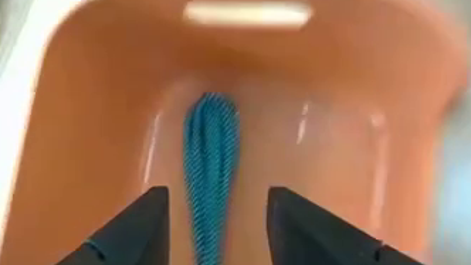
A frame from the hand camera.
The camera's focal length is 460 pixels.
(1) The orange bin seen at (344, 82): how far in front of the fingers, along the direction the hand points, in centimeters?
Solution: 9.7
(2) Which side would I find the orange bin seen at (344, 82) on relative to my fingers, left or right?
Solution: right
